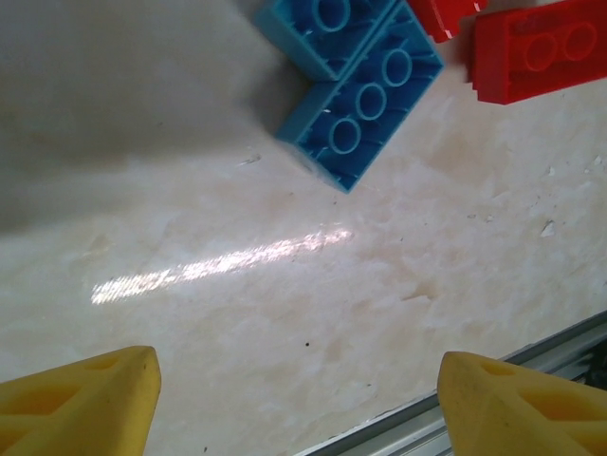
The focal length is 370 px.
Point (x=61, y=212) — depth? 12.6cm
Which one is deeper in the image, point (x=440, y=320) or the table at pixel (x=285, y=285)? point (x=440, y=320)
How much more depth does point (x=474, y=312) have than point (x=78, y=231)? 11.7cm
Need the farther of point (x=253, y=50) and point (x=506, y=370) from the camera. point (x=253, y=50)
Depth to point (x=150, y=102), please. 12.7cm
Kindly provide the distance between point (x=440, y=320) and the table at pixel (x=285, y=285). 11.7cm
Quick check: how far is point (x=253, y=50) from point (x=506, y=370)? 12.6cm
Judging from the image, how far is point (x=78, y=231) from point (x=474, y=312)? 23.4cm
